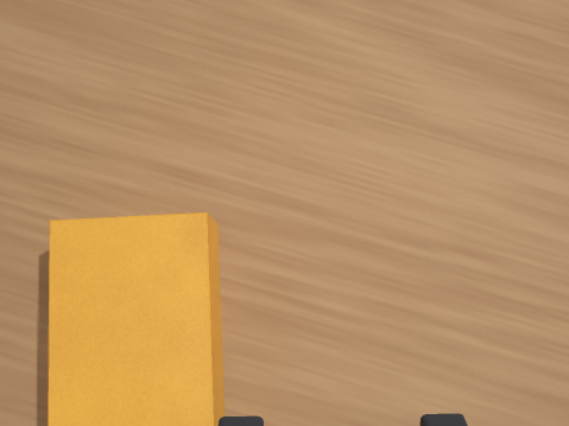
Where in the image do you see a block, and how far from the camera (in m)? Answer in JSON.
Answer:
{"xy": [130, 361], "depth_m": 0.148}

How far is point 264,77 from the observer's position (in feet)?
0.613

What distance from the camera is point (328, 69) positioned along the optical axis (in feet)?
0.613

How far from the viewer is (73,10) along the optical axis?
0.193m

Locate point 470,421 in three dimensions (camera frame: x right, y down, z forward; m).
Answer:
(0.058, 0.065, 0.165)

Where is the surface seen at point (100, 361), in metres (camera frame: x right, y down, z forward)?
(-0.050, 0.040, 0.149)

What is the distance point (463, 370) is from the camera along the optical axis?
0.550ft

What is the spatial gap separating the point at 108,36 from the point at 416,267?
129mm

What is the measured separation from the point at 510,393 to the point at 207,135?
128 mm

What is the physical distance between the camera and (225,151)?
0.182m

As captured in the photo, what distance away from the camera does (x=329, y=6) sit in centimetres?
19.1

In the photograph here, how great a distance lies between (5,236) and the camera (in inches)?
7.04

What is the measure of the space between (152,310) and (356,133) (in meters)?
0.087

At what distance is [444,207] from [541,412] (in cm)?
7.1

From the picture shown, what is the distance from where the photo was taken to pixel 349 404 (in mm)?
167
